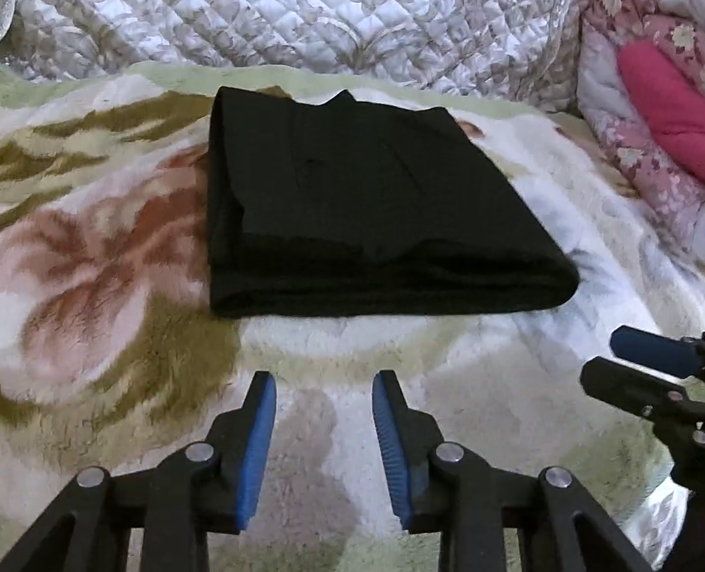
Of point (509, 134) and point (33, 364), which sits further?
point (509, 134)

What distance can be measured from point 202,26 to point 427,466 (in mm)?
459

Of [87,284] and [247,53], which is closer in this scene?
[87,284]

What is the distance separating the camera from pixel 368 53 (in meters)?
0.395

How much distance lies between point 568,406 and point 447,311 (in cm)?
8.8

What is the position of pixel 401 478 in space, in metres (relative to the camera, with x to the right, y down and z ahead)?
(0.012, 0.043, 0.075)

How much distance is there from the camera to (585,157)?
0.370 meters

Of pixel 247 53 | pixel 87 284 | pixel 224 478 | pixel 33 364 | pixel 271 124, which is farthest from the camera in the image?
pixel 247 53

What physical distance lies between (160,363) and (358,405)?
0.284 feet

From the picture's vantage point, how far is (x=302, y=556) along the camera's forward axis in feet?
0.350

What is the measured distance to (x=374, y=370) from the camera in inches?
6.32

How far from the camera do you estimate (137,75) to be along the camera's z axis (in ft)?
0.884

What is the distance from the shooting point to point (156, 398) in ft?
0.431

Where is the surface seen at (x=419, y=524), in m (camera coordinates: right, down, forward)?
(0.015, 0.049, 0.065)

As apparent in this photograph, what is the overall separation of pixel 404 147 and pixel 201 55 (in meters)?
0.293

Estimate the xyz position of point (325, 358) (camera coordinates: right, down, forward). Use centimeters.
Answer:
(-1.2, 3.2, 15.9)

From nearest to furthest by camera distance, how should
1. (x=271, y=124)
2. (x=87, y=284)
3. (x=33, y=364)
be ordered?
(x=33, y=364)
(x=87, y=284)
(x=271, y=124)

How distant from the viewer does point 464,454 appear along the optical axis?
0.252ft

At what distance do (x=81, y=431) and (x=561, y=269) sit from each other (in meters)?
0.249

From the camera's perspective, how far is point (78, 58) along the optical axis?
0.294 meters

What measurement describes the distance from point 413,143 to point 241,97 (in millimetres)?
126

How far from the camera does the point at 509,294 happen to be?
19.3 centimetres

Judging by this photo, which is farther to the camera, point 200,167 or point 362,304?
point 200,167
